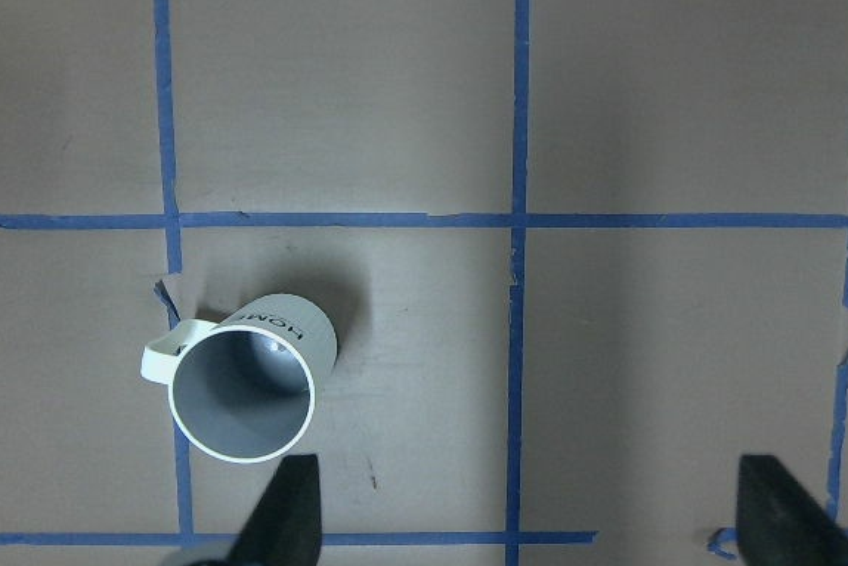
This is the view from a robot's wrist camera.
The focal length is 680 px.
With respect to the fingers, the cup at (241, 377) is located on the left.
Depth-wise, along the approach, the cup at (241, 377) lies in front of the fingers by 31 cm.
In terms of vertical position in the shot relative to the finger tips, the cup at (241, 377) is further up.
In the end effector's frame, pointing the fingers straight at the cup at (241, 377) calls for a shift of 18 cm to the left and 8 cm down.
